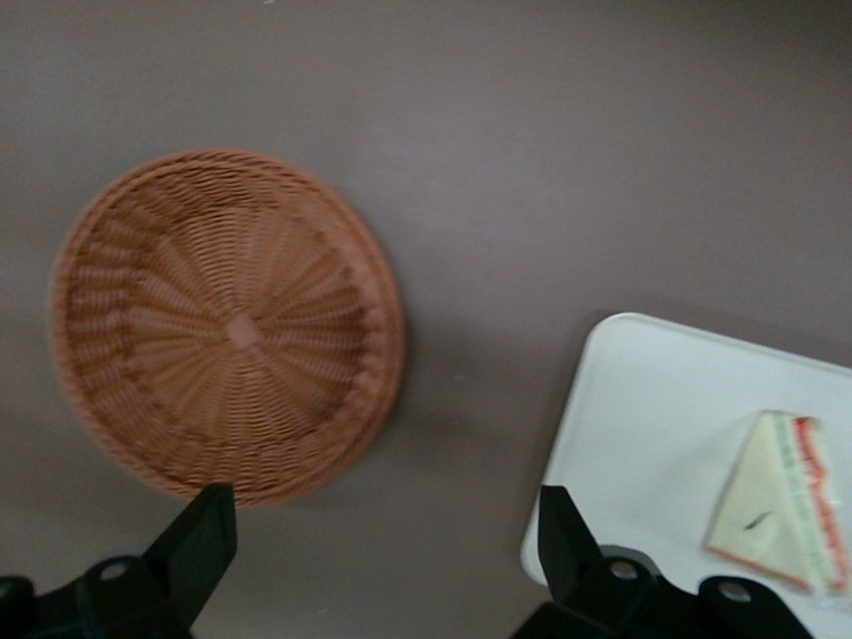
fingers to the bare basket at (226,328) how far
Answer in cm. 34.0 cm
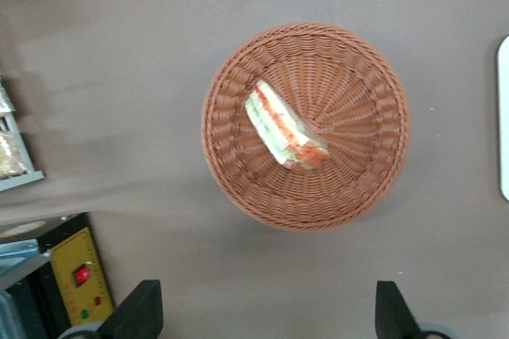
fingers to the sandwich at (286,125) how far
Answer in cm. 31.8 cm
